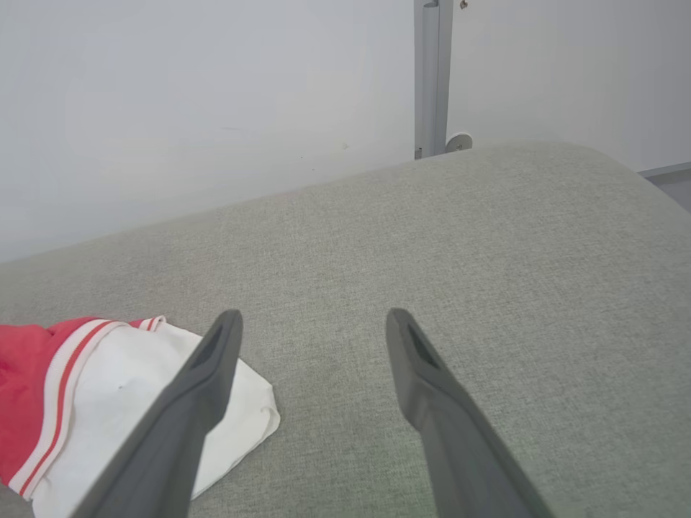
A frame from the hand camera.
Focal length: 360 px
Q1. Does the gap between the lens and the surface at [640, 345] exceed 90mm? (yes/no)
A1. Yes.

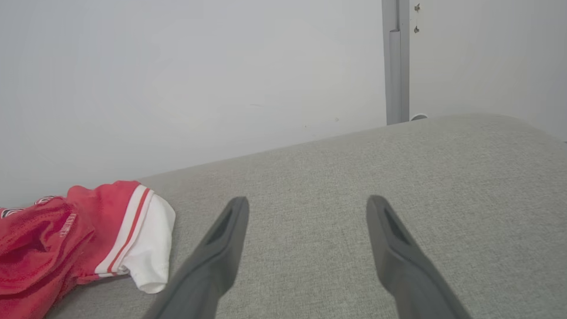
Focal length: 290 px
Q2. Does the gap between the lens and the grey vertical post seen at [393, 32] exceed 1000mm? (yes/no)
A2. No.

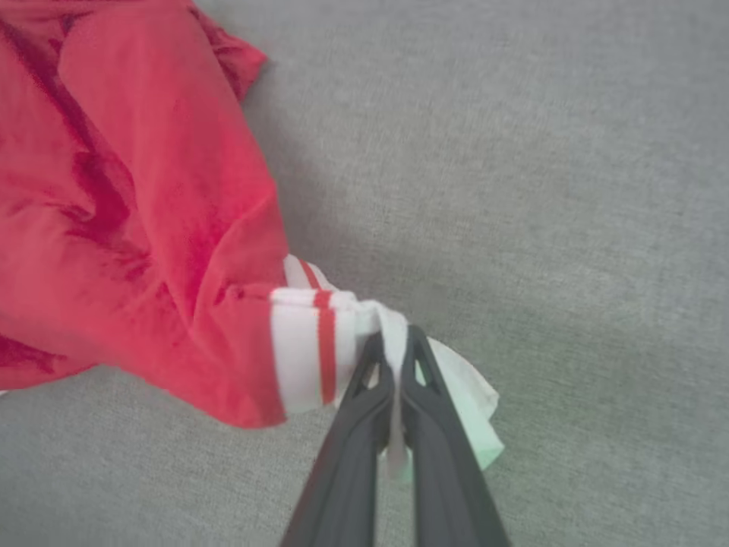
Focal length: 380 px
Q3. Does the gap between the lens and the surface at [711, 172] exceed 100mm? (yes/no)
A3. Yes.

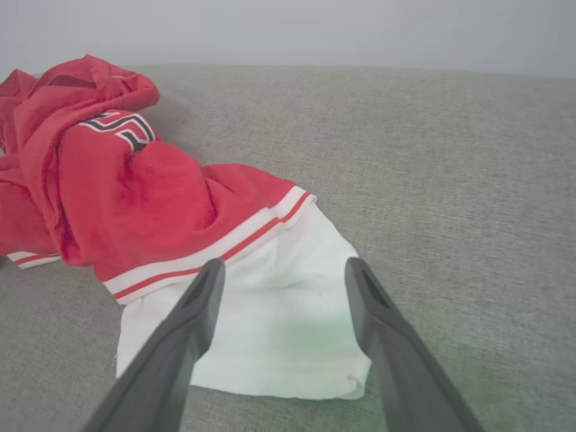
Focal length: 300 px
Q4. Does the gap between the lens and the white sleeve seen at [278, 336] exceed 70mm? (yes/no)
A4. Yes.

